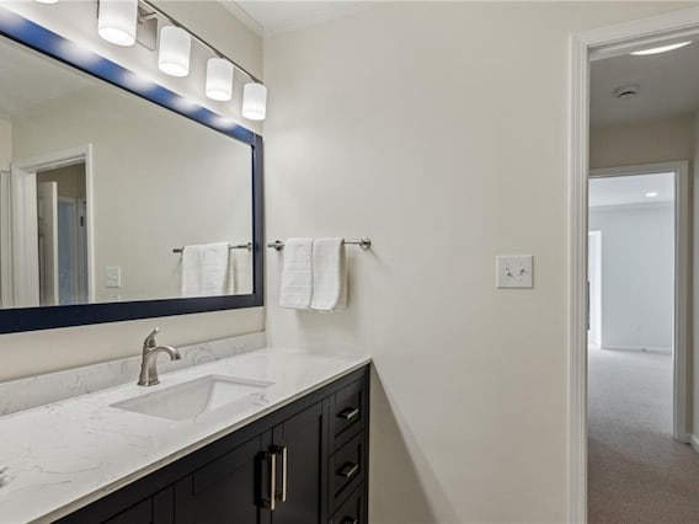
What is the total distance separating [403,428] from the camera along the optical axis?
1.75 meters

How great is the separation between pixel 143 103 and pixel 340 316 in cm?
112

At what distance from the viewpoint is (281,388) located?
130cm

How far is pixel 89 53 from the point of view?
1.27m

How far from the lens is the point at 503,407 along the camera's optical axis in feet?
5.24

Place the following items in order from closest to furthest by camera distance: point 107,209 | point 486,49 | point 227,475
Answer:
point 227,475 < point 107,209 < point 486,49

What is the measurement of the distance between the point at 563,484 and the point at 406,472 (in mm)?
567

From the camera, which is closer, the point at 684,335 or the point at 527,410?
the point at 527,410

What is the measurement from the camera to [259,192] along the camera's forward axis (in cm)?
201

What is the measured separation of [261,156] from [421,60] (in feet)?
2.72

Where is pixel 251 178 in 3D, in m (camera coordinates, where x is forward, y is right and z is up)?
(1.99, -0.46, 0.39)

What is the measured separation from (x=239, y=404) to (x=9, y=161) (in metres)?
0.88

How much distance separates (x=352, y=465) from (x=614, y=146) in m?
3.03

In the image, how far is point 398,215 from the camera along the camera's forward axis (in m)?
1.77

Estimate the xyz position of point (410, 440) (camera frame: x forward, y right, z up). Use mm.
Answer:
(1740, 245, -725)

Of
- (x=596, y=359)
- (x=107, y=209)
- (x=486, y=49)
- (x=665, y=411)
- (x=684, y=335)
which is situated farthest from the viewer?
(x=596, y=359)

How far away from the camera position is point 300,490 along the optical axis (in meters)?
1.30

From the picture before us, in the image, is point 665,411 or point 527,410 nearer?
point 527,410

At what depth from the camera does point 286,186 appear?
78.4 inches

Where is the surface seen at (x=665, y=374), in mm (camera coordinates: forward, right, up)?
(5194, 3727, -1332)

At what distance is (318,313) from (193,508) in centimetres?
108

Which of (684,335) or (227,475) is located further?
(684,335)

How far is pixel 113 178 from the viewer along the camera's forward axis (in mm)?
1381
